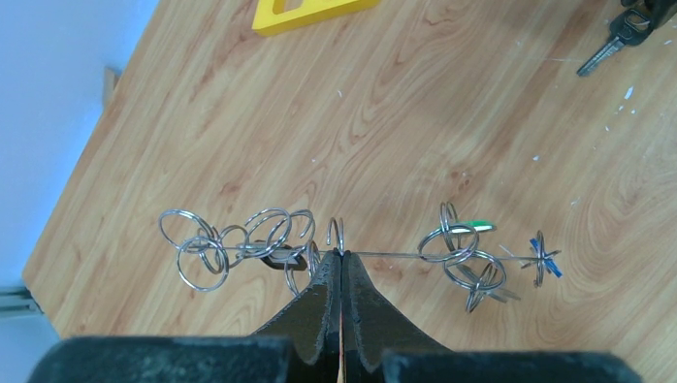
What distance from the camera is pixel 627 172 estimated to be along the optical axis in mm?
270

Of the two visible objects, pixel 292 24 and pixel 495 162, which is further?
pixel 292 24

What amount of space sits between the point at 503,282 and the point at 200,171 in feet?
1.039

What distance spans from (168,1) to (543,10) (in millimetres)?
417

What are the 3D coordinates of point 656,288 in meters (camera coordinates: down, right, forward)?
(0.061, 0.198, 0.253)

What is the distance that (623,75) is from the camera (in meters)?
0.280

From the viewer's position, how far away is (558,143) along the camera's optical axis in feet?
0.958

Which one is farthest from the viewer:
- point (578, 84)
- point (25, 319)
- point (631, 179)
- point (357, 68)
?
point (25, 319)

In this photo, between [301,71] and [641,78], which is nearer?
[641,78]

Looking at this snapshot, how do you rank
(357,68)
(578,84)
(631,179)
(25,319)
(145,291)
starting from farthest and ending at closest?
(25,319) → (145,291) → (357,68) → (578,84) → (631,179)

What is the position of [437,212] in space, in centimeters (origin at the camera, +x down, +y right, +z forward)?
(1.7, 7.7, 32.4)

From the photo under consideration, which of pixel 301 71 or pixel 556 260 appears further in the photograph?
pixel 301 71

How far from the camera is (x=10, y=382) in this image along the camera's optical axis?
48.4 centimetres

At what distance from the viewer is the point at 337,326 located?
0.085 metres

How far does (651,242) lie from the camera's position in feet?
0.846

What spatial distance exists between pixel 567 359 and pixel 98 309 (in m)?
0.561

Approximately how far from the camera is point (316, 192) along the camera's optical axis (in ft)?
1.236

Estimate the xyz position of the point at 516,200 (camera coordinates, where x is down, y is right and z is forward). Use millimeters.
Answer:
(6, 128, 299)

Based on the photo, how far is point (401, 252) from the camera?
0.332 metres

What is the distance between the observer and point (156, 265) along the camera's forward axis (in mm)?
455

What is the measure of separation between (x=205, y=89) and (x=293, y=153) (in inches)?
5.61

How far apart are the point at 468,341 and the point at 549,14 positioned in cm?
24.7

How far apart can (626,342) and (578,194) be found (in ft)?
0.325
